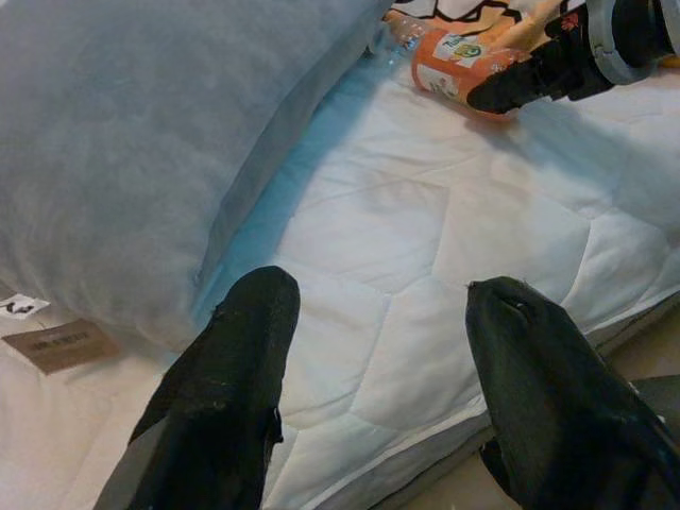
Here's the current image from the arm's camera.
the spot at pixel column 116, row 92 vs the bottle located at column 453, row 70 closest	spot at pixel column 116, row 92
the spot at pixel column 272, row 181 vs the spot at pixel column 324, row 371 closest	spot at pixel column 324, row 371
the spot at pixel column 429, row 108 vs the spot at pixel column 24, row 414 closest	spot at pixel column 24, row 414
the spot at pixel column 347, row 346 camera depth (centimetres)	29.1
point-to-point distance the spot at pixel column 116, row 92–the bottle located at column 453, row 70 (centimetres)	27.3
estimated depth of the spot at pixel column 300, row 101 (centimetres)	29.5
